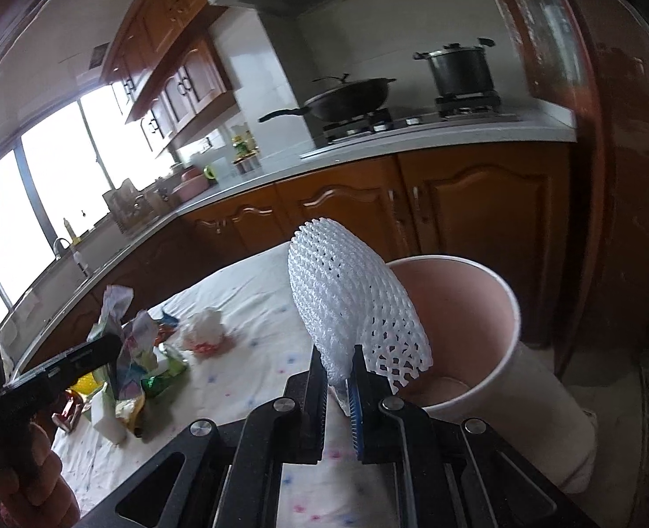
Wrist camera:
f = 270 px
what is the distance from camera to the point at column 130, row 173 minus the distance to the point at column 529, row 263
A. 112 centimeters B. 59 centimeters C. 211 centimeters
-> A.
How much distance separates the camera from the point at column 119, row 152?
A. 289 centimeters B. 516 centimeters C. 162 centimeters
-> C.
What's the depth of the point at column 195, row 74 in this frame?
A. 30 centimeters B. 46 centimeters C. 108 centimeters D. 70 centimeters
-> C.
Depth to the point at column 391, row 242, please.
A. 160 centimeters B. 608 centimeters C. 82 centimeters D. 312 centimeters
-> C.
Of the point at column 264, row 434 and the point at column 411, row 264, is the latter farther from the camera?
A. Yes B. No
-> A.
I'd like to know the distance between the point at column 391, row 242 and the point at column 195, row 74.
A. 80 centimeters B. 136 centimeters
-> B.
